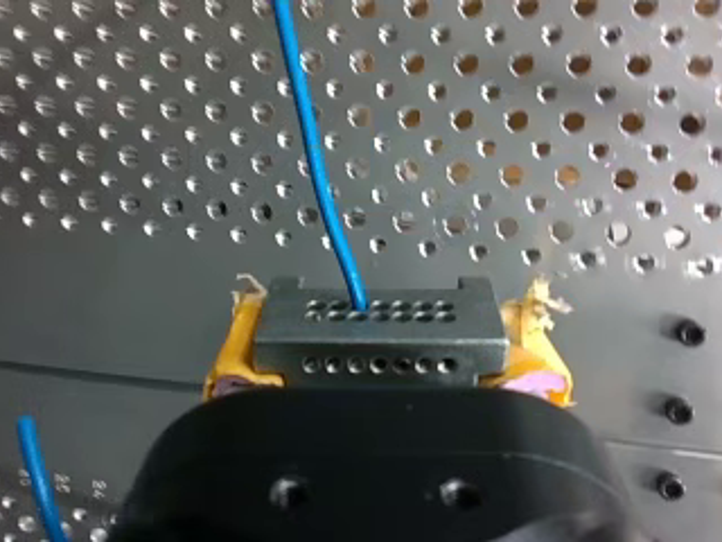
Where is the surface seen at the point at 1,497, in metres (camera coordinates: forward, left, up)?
(0.336, 0.177, -0.111)

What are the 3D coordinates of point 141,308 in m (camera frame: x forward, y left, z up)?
(0.301, 0.097, -0.016)

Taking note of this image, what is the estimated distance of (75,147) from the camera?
296 millimetres

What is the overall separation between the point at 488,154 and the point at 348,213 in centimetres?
5.9

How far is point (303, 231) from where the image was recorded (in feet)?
0.907

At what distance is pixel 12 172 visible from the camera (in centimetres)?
30.6

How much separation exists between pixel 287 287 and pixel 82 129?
20.7 cm

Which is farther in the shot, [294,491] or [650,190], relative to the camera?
[650,190]

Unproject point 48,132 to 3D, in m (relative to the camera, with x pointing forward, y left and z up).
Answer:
(0.298, 0.135, 0.060)

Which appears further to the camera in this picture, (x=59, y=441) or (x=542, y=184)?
(x=59, y=441)

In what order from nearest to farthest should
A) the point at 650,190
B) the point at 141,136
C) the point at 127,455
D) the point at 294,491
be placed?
the point at 294,491 → the point at 650,190 → the point at 141,136 → the point at 127,455

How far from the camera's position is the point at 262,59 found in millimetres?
271

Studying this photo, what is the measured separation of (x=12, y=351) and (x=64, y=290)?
0.140 feet

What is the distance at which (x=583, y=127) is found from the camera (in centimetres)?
24.5

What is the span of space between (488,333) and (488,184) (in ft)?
0.504

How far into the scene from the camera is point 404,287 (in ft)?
0.886

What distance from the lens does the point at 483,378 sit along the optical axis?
0.113 m

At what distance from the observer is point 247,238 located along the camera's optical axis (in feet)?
0.930

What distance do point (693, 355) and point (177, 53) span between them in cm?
23.2

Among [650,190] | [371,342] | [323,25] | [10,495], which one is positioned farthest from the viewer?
[10,495]

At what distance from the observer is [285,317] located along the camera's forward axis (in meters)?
0.117

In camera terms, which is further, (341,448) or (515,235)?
(515,235)

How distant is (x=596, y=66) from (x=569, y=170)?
0.122 feet
